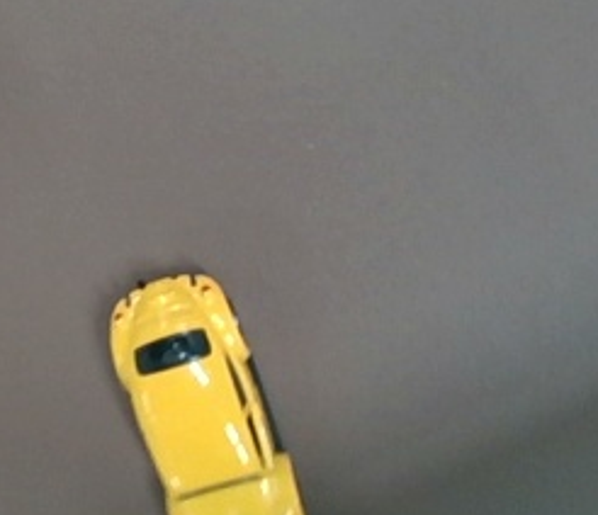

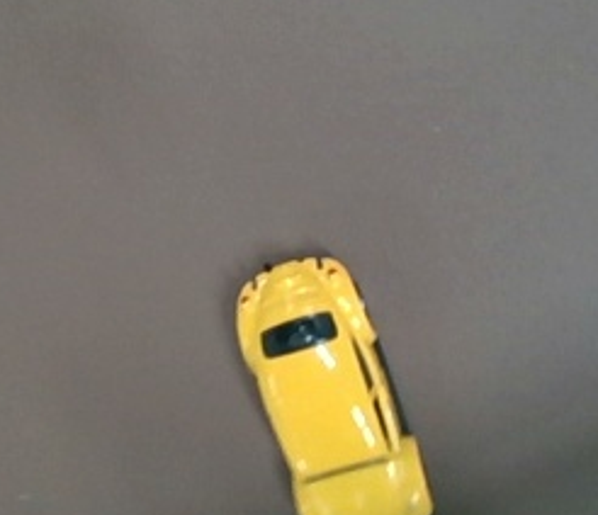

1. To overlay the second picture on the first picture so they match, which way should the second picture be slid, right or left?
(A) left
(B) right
A
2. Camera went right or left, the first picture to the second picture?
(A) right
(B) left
B
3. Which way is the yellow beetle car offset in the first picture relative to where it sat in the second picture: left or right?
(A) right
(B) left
B
